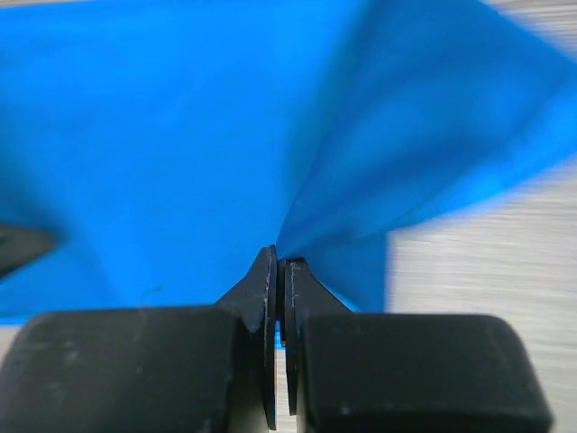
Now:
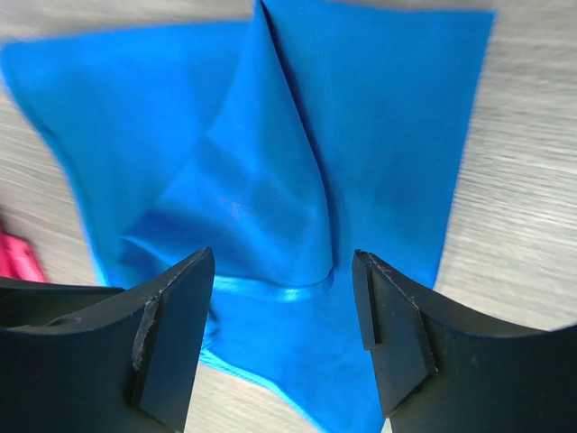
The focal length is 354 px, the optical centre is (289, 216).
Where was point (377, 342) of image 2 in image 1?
on the gripper
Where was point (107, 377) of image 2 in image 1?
on the gripper
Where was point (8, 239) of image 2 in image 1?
out of view
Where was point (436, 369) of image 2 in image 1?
on the gripper
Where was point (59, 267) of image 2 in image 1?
out of view
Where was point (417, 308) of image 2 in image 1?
on the gripper
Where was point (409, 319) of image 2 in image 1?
on the gripper
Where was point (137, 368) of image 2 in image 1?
on the gripper
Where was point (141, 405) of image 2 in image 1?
on the gripper
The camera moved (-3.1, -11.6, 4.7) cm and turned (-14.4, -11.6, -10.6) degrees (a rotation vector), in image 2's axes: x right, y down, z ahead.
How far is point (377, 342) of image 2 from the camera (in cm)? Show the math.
Match in image 1: it moves with the camera, so can't triangulate
Depth by eye: about 11.9 cm
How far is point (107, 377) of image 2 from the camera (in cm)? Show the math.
Match in image 1: it moves with the camera, so can't triangulate
Depth by eye: about 6.6 cm
